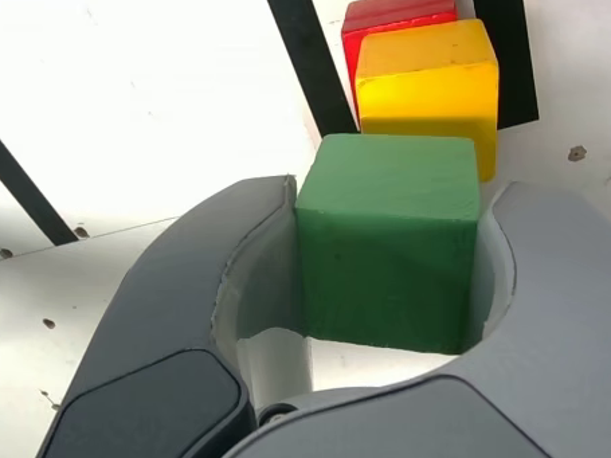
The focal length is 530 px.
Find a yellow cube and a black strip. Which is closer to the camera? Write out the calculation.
Yellow cube: pixel (426, 78), depth ≈ 14.7 cm
Black strip: pixel (16, 186), depth ≈ 30.5 cm
Comparison: 14.7 < 30.5
Closer: yellow cube
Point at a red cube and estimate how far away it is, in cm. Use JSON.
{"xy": [426, 4], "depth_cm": 18.8}
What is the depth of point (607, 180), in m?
0.246
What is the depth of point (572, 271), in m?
0.075
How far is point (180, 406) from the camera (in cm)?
6.8
